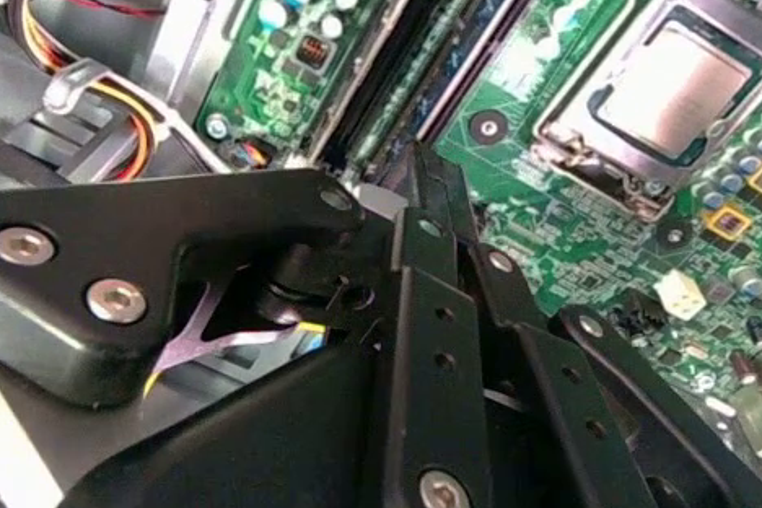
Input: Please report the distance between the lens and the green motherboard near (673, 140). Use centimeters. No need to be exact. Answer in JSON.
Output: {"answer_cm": 19}
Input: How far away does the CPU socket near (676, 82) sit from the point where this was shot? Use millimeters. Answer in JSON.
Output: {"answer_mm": 184}
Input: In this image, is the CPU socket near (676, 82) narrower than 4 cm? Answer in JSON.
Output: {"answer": false}
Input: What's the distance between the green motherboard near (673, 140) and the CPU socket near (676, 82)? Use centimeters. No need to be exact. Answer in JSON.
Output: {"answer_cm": 2}
